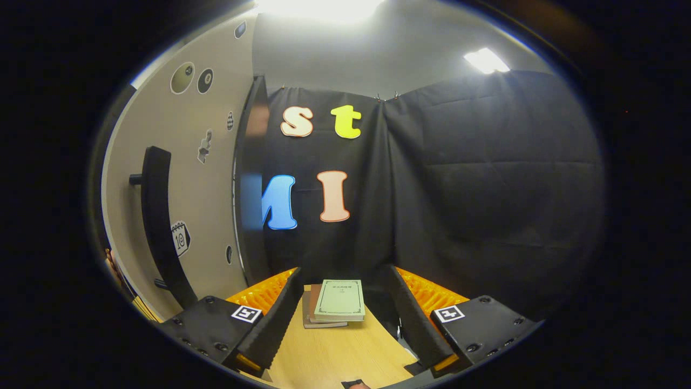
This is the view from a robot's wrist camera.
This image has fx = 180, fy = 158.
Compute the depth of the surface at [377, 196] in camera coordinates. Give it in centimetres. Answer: 82.5 centimetres
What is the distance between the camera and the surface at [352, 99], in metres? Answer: 0.881 metres
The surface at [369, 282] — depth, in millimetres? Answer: 813 millimetres
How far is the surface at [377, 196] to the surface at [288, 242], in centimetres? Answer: 49.1 centimetres
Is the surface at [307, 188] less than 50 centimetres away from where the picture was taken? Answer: no
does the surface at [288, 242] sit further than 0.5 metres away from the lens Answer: yes
